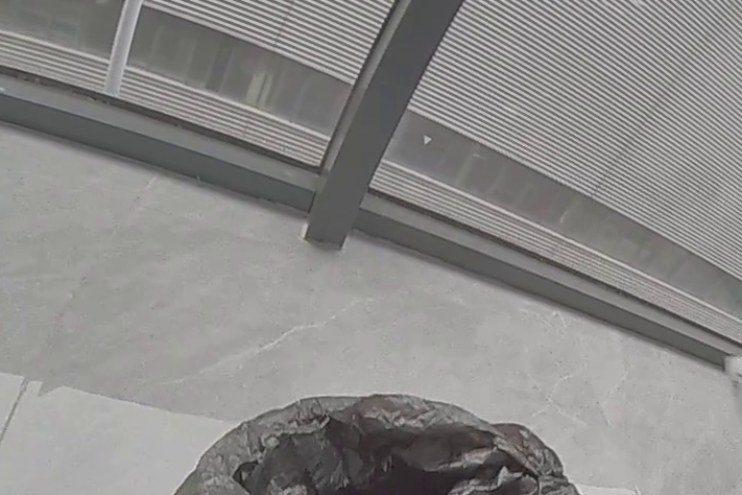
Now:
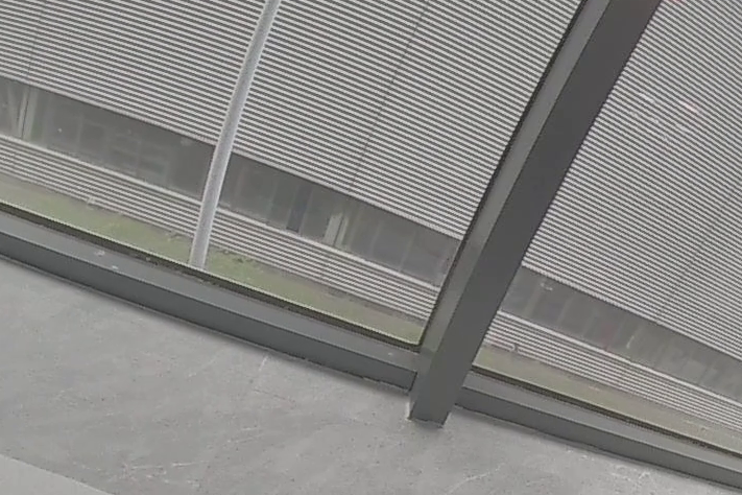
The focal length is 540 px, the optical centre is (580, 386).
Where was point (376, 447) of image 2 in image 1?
[266, 264]
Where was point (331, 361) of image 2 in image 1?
[224, 181]
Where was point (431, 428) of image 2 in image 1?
[328, 250]
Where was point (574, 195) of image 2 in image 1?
[490, 9]
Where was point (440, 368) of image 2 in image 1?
[336, 184]
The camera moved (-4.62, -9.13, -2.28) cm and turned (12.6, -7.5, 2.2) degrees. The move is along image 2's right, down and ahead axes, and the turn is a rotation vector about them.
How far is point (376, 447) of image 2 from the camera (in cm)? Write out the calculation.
In image 1: (266, 264)
Lens distortion: too large to triangulate
Estimated depth ≈ 80.7 cm
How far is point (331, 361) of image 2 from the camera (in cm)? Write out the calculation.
In image 1: (224, 181)
Lens distortion: too large to triangulate
Estimated depth ≈ 90.1 cm
